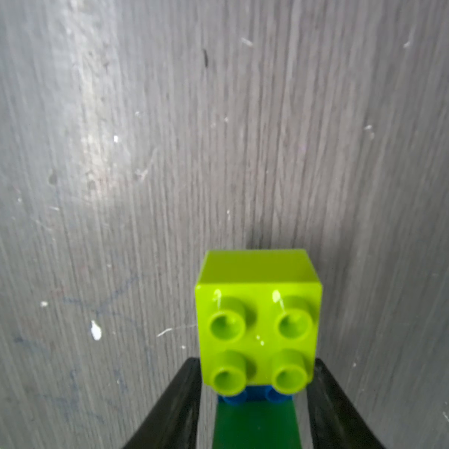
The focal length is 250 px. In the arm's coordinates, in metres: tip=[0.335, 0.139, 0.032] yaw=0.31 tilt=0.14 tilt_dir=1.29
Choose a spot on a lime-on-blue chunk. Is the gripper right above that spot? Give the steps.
Lime-on-blue chunk: at (258, 311)
Going straight down, the gripper lands at: (259, 328)
Error right in the picture ≈ -0.003 m
Error up in the picture ≈ 0.040 m
Picture right, in the arm's axes = (cos(yaw), sin(yaw)) = (cos(0.31), sin(0.31)) = (0.952, 0.305)
Picture up, in the arm's axes = (-sin(yaw), cos(yaw)) = (-0.305, 0.952)
Move = error right * picture right + error up * picture up = -0.003 * (0.952, 0.305) + 0.040 * (-0.305, 0.952) = (-0.015, 0.037) m
New position = tip + move = (0.335, 0.139) + (-0.015, 0.037) = (0.320, 0.176) m
Distance to move = sqrt((-0.015)^2 + 0.037^2) = 0.040 m
Lined up (within 0.02 m)? 0.040 >= 0.02, so no
